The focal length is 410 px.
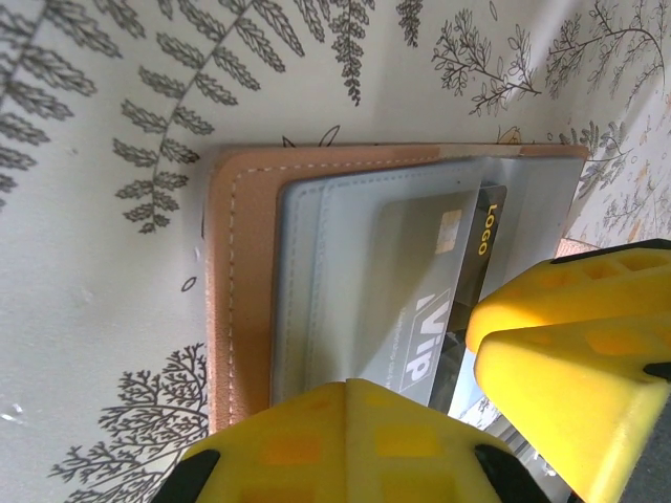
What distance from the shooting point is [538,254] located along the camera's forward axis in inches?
6.70

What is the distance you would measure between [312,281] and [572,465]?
0.233ft

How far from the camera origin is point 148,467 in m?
0.078

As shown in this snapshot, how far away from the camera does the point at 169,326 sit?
2.77 inches

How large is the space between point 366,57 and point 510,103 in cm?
6.2

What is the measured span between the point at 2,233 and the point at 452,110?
94 mm

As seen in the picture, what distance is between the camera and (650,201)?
0.315 meters

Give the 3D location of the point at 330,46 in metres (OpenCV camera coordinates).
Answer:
(-0.001, -0.037, 0.072)

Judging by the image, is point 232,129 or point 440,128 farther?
point 440,128

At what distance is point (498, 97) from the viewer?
116 mm

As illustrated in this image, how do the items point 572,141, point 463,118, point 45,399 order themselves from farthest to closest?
point 572,141 > point 463,118 > point 45,399

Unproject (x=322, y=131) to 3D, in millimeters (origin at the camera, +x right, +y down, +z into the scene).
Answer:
(-3, -23, 78)

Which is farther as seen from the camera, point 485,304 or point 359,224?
point 485,304

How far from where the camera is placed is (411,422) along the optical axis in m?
0.071

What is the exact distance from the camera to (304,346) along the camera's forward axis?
0.088 metres

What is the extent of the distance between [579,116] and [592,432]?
0.126 meters

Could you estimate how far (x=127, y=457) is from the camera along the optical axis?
0.074 meters

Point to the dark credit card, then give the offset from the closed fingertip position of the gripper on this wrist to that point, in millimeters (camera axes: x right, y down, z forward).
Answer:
[419, 271], offset (20, -29, 17)

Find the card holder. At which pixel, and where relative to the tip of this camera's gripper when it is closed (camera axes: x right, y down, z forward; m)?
(246, 283), offset (-0.019, -0.029, -0.019)
